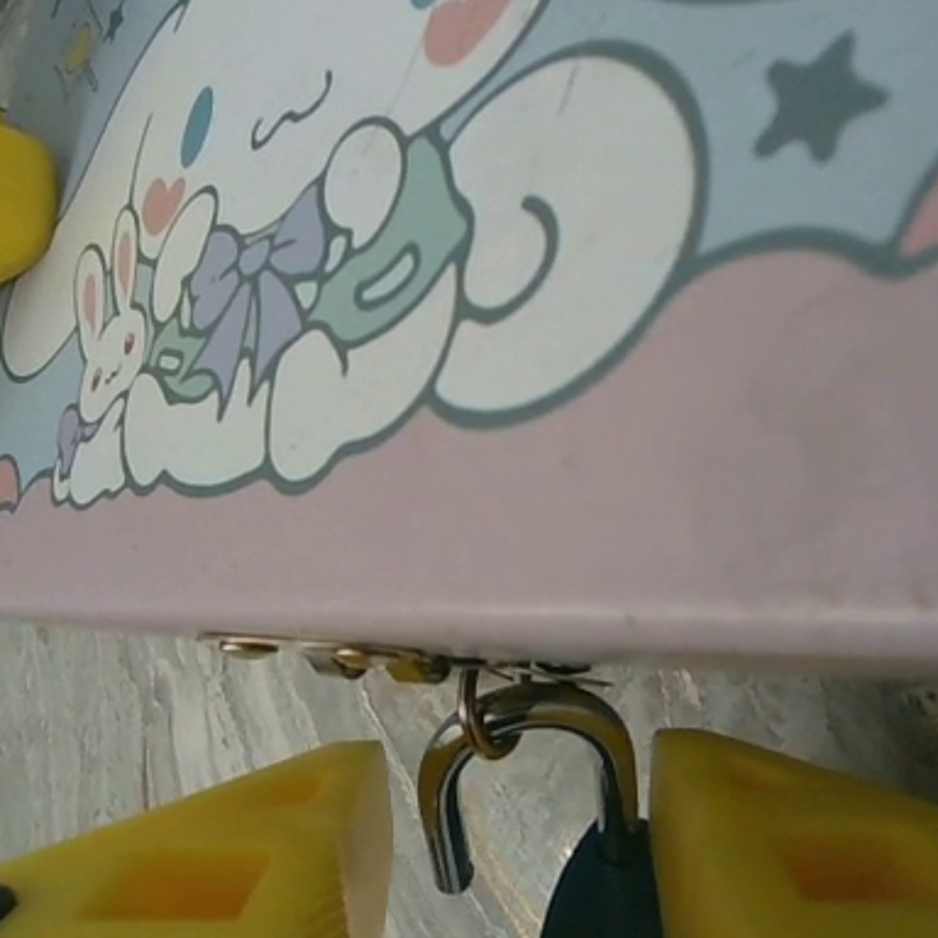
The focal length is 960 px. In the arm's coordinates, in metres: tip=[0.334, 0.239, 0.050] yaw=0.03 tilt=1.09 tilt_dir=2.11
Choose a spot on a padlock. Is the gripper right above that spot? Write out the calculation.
Padlock: pixel (594, 927)
Going straight down, the gripper lands at: (520, 779)
Offset right in the image ≈ 0.008 m
Offset up in the image ≈ -0.013 m
Image right, in the arm's axes = (cos(yaw), sin(yaw)) = (cos(0.03), sin(0.03)) = (1.000, 0.030)
Image up, in the arm's axes = (-sin(yaw), cos(yaw)) = (-0.030, 1.000)
Move = offset right × image right + offset up × image up = 0.008 × (1.000, 0.030) + (-0.013) × (-0.030, 1.000) = (0.008, -0.013) m
New position = tip + move = (0.334, 0.239) + (0.008, -0.013) = (0.342, 0.226) m
Distance to move = √(0.008² + (-0.013)²) = 0.015 m
Lined up (within 0.02 m)? 0.015 < 0.02, so yes
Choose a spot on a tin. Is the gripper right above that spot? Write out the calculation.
Tin: pixel (775, 443)
Going straight down, the gripper lands at: (520, 779)
Offset right in the image ≈ 0.053 m
Offset up in the image ≈ 0.007 m
Image right, in the arm's axes = (cos(yaw), sin(yaw)) = (cos(0.03), sin(0.03)) = (1.000, 0.030)
Image up, in the arm's axes = (-sin(yaw), cos(yaw)) = (-0.030, 1.000)
Move = offset right × image right + offset up × image up = 0.053 × (1.000, 0.030) + 0.007 × (-0.030, 1.000) = (0.053, 0.009) m
New position = tip + move = (0.334, 0.239) + (0.053, 0.009) = (0.387, 0.248) m
Distance to move = √(0.053² + 0.009²) = 0.054 m
Lined up (within 0.02 m)? 0.054 ≥ 0.02, so no
